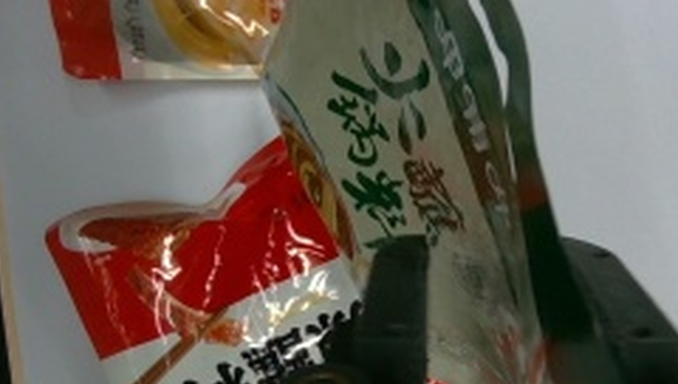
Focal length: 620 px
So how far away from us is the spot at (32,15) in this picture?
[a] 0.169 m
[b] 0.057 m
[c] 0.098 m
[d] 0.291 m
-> [d]
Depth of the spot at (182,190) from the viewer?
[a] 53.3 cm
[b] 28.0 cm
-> [b]
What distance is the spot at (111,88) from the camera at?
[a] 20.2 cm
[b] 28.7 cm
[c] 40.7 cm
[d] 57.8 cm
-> [b]
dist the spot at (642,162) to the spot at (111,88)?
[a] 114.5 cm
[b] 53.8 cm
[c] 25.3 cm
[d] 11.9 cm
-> [c]
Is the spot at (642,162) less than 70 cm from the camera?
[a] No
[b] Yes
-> [b]
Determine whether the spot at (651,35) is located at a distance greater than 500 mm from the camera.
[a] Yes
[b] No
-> [b]
